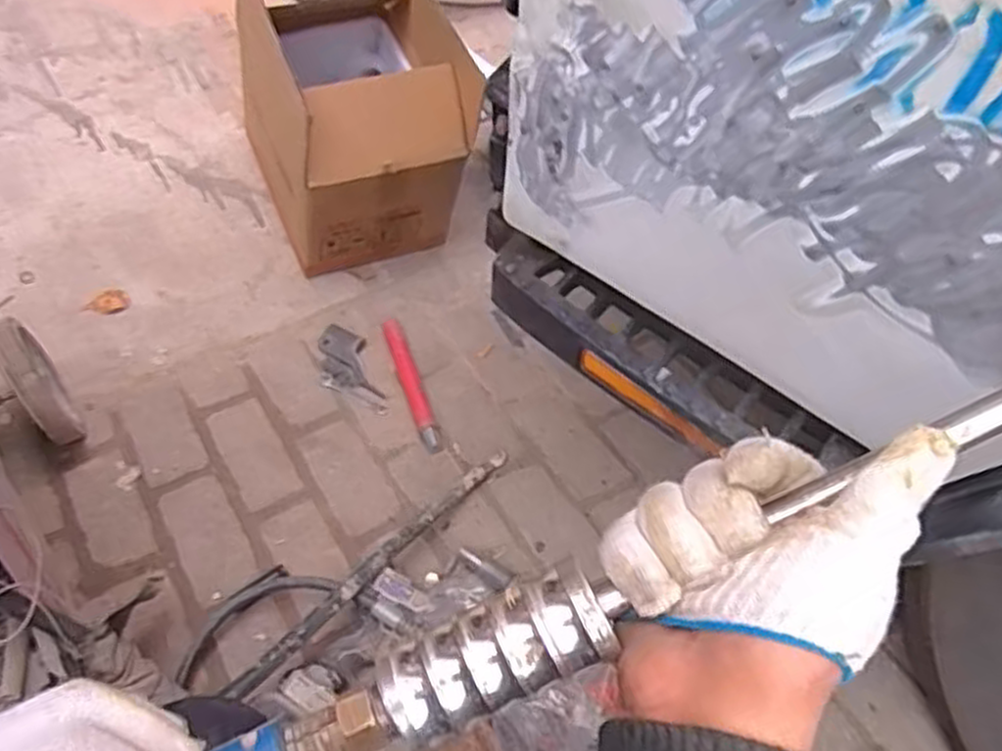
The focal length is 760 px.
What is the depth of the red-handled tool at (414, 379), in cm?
112.3
